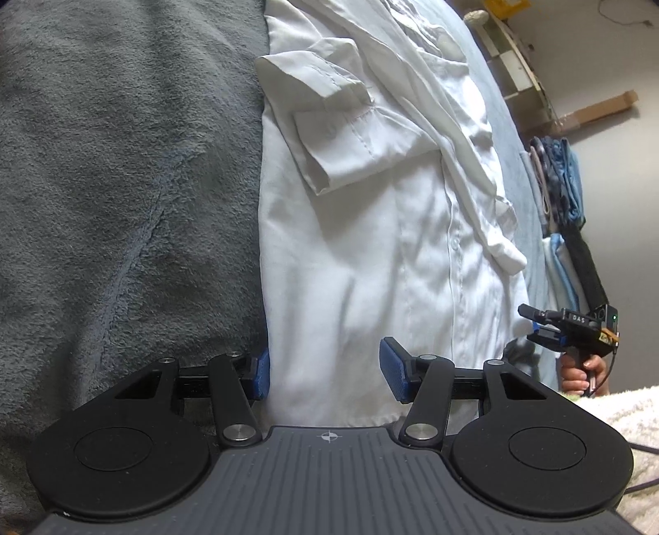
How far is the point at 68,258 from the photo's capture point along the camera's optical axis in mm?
90

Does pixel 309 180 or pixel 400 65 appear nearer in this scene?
pixel 309 180

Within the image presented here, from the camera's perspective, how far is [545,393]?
0.067m

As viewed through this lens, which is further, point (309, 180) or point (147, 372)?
point (309, 180)

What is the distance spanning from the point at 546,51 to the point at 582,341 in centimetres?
210.2

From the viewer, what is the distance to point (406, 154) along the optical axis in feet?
0.733

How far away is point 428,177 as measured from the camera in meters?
0.254

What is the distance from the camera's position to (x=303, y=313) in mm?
156

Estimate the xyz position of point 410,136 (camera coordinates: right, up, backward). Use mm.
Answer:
(63, 110, -227)

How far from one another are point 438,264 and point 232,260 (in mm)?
174

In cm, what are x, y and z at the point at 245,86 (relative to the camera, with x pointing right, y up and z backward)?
(-4.9, 10.4, -14.6)

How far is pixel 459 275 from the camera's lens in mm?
272

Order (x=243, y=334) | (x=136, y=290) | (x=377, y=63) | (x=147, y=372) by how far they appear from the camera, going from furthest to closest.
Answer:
(x=377, y=63), (x=243, y=334), (x=136, y=290), (x=147, y=372)

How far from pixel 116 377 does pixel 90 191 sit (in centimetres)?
7.8

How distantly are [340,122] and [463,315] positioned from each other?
202 mm

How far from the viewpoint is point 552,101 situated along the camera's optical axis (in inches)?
52.87

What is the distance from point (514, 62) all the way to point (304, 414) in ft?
6.189

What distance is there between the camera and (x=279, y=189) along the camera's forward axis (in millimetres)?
156

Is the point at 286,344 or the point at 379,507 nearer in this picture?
the point at 379,507

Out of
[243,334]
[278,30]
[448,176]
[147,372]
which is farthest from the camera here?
[448,176]

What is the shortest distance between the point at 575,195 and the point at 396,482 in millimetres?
878

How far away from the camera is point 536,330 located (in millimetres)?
378

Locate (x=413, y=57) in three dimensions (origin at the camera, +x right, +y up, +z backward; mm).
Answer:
(95, 252, -289)
